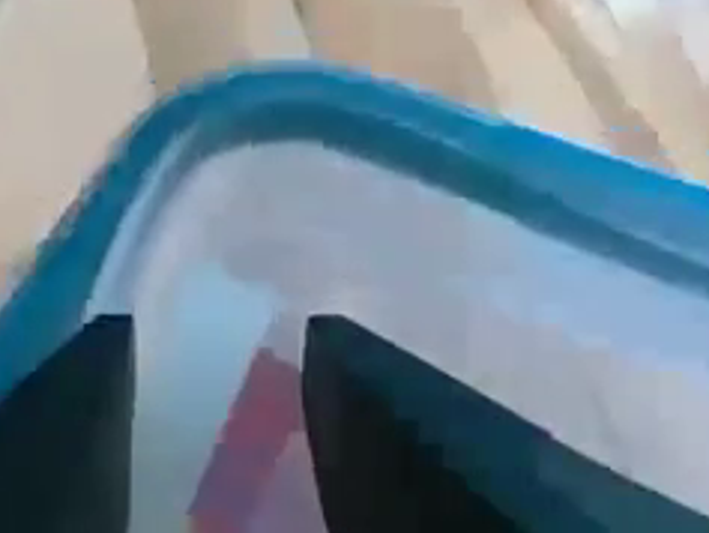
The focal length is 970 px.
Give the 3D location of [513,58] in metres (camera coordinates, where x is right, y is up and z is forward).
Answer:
(0.039, 0.053, 0.255)

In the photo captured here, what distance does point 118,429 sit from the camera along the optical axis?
0.285 ft

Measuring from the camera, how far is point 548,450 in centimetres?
7.9

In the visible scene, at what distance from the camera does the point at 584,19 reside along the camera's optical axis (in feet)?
0.879

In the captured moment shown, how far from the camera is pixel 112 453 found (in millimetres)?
85

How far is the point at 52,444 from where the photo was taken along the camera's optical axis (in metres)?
0.071

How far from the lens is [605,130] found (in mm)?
247

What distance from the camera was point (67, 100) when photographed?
222 mm

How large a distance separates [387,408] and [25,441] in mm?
30

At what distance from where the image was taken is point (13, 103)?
0.716ft

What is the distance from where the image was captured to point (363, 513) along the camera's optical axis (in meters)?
0.091

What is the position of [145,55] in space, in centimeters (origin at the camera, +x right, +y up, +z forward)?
(-5.2, 5.2, 23.4)

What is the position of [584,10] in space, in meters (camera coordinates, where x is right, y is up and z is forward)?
(0.059, 0.068, 0.270)
